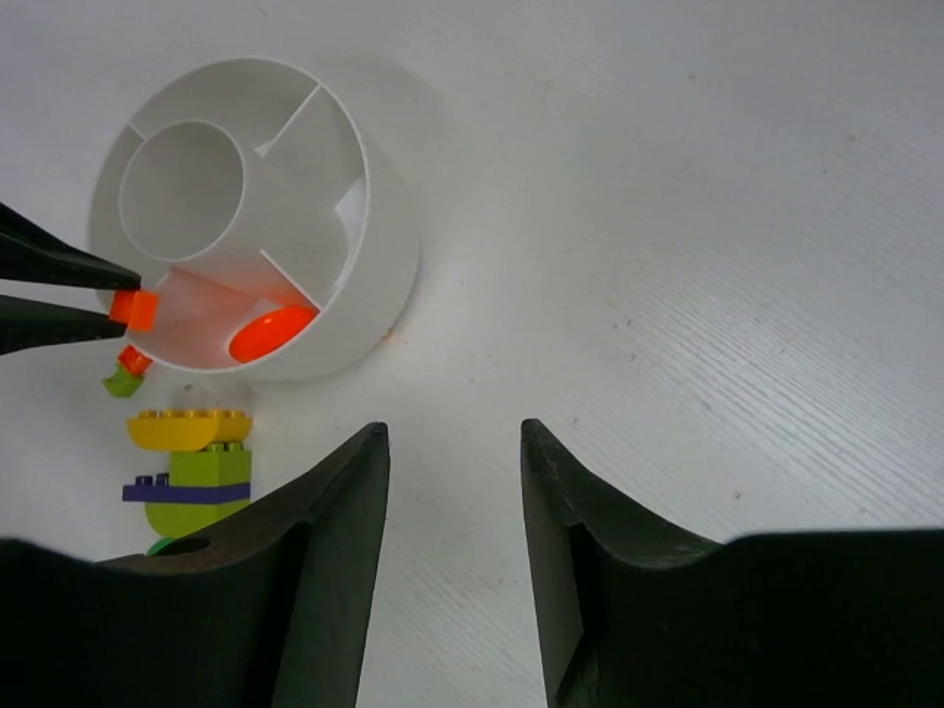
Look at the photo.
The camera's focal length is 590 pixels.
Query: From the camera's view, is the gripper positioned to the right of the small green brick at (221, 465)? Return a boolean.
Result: True
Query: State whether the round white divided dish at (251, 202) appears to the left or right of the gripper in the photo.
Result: Left.
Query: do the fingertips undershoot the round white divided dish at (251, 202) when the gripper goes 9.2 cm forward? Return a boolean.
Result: True
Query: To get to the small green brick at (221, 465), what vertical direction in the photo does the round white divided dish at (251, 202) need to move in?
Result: Down.
